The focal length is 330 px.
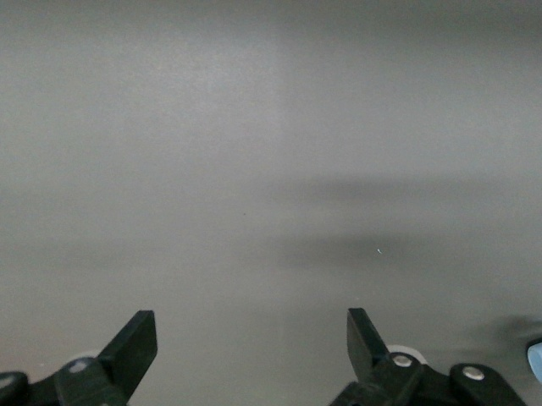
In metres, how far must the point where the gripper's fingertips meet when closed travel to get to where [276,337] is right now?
0.35

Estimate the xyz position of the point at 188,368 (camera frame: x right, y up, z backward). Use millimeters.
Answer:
(-133, -252, -508)

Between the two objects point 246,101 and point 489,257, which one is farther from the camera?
point 489,257

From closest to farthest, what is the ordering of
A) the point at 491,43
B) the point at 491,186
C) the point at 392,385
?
1. the point at 392,385
2. the point at 491,43
3. the point at 491,186

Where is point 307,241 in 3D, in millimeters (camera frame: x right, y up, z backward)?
(47, -48, -451)

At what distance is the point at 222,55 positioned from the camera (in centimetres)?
39.6

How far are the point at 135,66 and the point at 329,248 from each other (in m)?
0.34

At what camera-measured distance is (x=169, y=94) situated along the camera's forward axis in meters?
0.41

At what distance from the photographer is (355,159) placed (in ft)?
1.39

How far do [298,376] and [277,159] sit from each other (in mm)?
337

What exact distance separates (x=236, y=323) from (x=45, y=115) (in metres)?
0.38

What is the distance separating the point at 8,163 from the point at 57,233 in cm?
10.9

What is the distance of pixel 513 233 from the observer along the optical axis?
1.448 feet

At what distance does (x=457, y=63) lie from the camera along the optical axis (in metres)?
0.39

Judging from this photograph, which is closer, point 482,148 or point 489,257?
point 482,148

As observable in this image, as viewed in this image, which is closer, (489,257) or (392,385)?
(392,385)

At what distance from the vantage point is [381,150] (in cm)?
41.9

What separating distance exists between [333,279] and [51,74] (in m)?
0.45

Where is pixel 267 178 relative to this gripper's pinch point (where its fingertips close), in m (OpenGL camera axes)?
(0.002, 0.099, -0.267)

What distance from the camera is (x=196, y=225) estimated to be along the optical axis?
0.45 metres

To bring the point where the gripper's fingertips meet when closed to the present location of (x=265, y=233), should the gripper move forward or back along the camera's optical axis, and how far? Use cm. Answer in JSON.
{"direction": "forward", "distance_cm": 28.6}

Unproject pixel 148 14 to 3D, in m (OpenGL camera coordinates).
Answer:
(-0.149, 0.228, -0.386)

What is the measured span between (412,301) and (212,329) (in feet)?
0.97

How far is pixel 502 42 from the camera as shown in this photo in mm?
384

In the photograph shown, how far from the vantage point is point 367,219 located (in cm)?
44.2

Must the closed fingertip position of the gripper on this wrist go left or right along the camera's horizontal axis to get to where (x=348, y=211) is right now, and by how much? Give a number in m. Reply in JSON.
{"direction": "right", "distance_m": 0.110}

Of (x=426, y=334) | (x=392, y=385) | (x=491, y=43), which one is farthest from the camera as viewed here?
(x=426, y=334)
